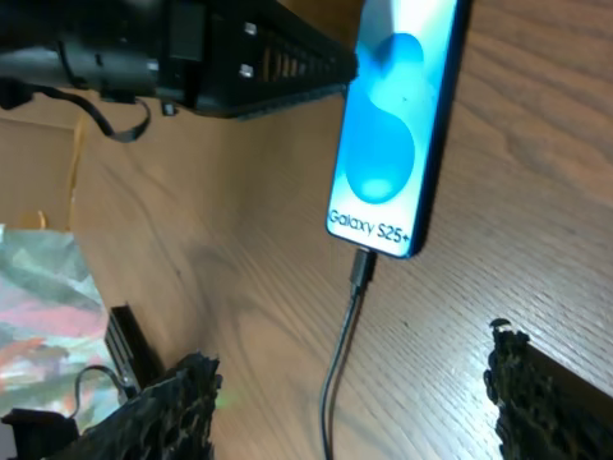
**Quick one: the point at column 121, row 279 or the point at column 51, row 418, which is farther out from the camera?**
The point at column 121, row 279

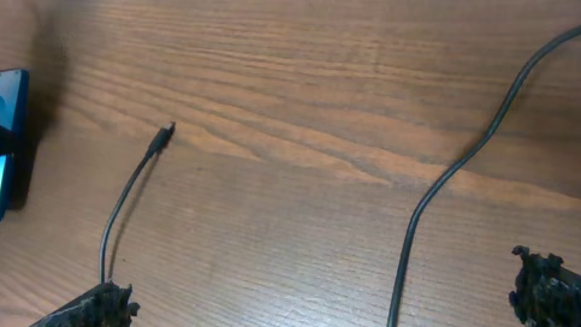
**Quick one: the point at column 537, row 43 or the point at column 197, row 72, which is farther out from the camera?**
The point at column 197, row 72

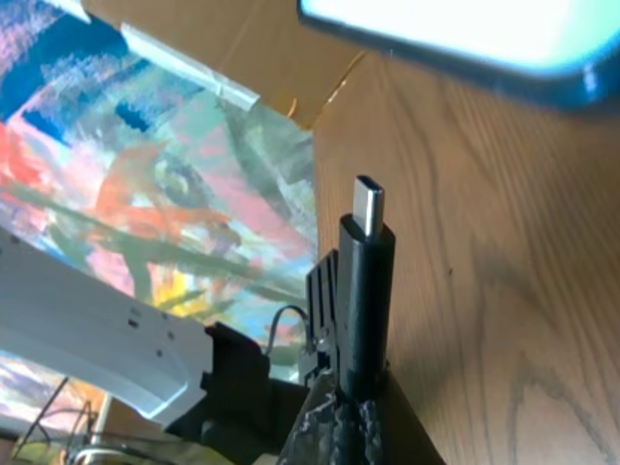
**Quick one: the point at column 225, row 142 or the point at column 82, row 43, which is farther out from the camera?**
The point at column 225, row 142

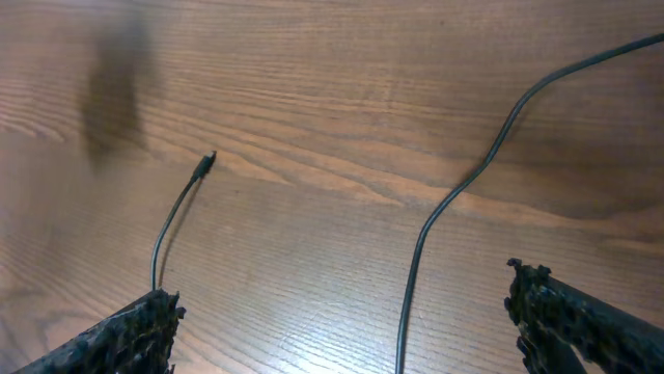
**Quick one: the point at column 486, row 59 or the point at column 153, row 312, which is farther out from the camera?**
The point at column 486, row 59

